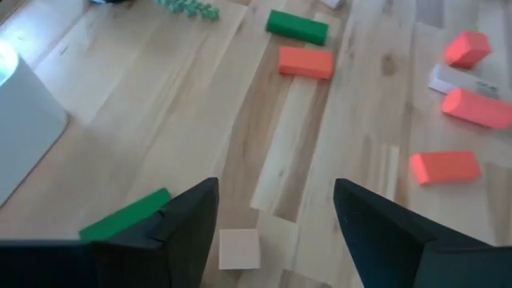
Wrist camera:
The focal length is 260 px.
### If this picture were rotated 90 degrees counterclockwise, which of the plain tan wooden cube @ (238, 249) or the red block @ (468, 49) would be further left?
The red block.

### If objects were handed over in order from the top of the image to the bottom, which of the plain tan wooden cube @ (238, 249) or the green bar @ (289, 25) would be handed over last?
The plain tan wooden cube.

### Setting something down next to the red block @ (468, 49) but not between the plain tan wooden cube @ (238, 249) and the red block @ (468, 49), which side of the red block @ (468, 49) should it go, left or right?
Right.

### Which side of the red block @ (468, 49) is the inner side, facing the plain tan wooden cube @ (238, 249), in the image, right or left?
Left.

